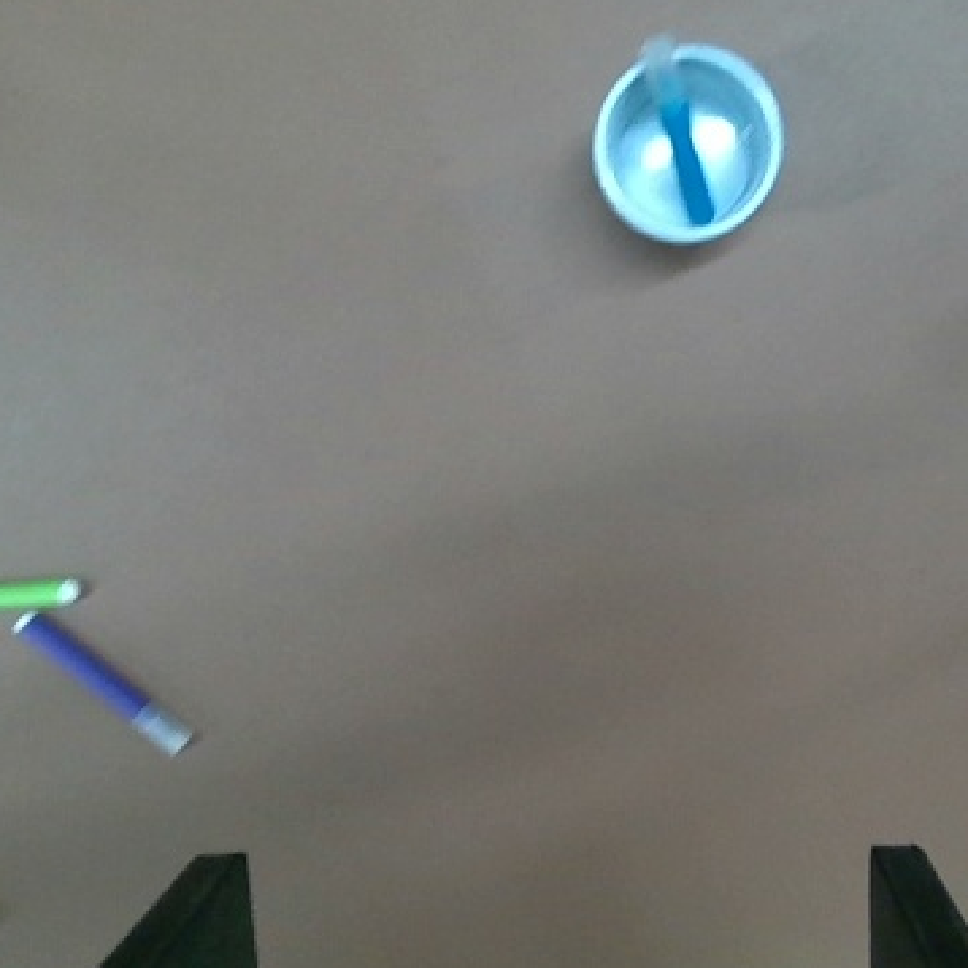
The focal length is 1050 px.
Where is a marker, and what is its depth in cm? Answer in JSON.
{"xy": [58, 642], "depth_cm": 67.6}
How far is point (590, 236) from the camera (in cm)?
61.4
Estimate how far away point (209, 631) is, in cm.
68.2
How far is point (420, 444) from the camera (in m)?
0.647
